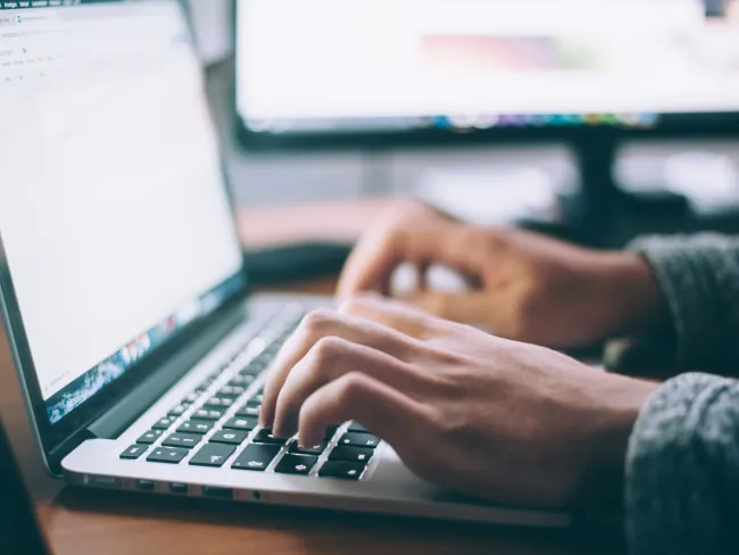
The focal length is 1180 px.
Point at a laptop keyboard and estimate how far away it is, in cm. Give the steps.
Pixel: (238, 428)
Opposite edges: (156, 421), (379, 441)
Apparent span = √((379 − 156)² + (441 − 421)²) = 224 px
Physical span ≈ 10.3 cm
Depth = focal length × physical span / apparent span = 1180 × 10.3 / 224 = 54.3 cm
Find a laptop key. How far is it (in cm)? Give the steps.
Pixel: (256, 457)
Opposite edges: (231, 466), (281, 448)
Apparent span = √((281 − 231)² + (466 − 448)²) = 53 px
Physical span ≈ 2.4 cm
Depth = focal length × physical span / apparent span = 1180 × 2.4 / 53 = 53.4 cm
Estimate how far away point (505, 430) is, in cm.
50.4
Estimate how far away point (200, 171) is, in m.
0.747
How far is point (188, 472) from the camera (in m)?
0.519
